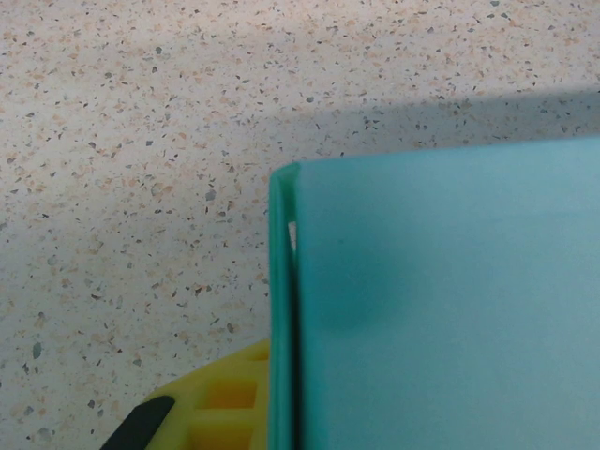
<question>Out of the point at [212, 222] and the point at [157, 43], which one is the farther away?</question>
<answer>point at [157, 43]</answer>
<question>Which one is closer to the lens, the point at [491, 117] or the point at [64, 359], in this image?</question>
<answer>point at [64, 359]</answer>
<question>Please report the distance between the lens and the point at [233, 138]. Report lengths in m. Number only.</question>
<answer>0.160</answer>
